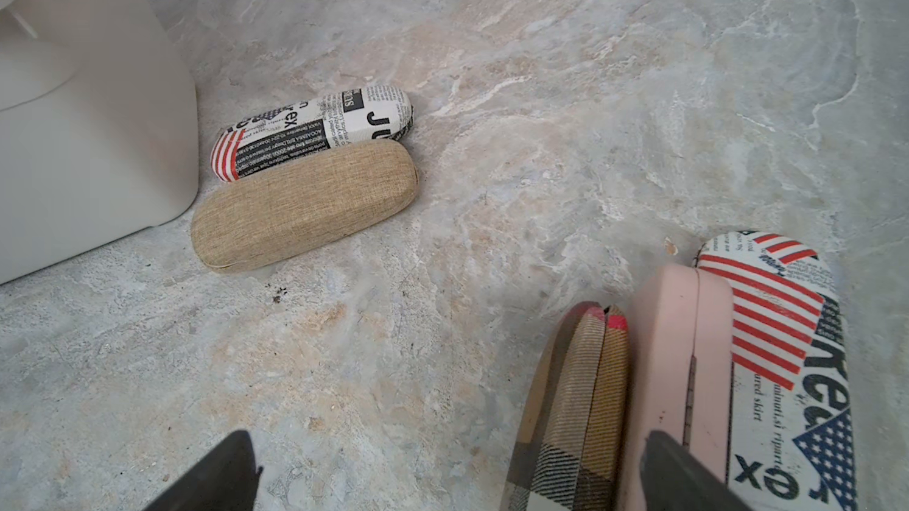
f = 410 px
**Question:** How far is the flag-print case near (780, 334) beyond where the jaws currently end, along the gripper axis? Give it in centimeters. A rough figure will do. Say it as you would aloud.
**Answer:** nine centimetres

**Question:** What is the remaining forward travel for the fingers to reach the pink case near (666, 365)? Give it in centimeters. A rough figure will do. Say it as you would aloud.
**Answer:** six centimetres

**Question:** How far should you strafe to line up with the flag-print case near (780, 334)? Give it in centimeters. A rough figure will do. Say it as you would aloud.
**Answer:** right sixteen centimetres

